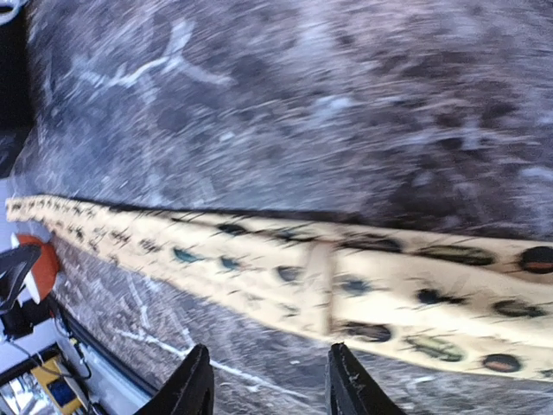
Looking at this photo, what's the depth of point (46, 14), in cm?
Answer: Around 23.6 cm.
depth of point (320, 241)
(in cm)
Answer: Roughly 12.6 cm from the viewpoint.
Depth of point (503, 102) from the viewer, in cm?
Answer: Estimated at 7.8 cm.
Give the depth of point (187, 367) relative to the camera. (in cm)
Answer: Approximately 7.5 cm.
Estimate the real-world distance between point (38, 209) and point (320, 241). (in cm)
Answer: Roughly 41.8 cm.
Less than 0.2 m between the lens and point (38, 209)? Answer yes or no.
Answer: no
